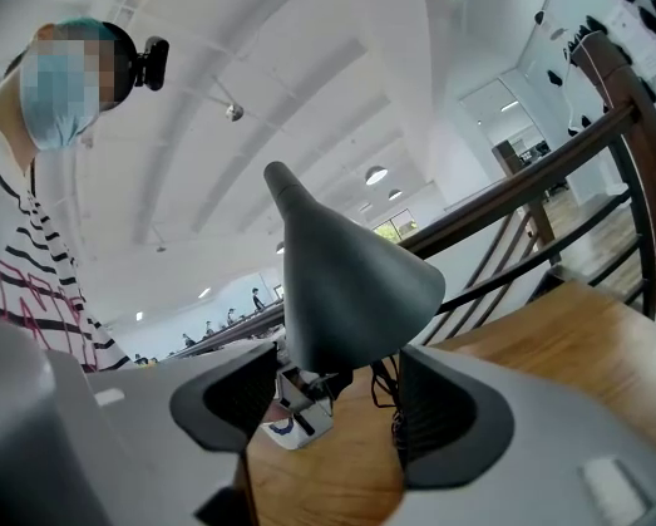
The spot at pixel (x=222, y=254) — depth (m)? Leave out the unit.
5.73
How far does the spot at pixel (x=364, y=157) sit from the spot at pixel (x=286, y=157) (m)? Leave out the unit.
2.62
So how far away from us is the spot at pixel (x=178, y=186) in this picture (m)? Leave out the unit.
3.07
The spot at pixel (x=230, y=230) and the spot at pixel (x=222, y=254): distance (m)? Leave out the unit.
0.81
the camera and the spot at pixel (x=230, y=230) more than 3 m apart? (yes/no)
Yes.
